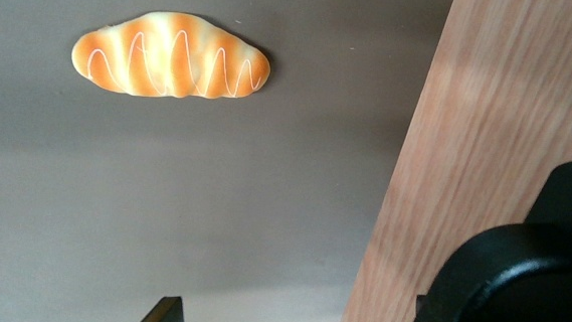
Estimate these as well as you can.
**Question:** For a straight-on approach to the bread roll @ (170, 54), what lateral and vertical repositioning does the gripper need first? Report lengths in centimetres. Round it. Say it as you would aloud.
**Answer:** left: nine centimetres; up: ten centimetres

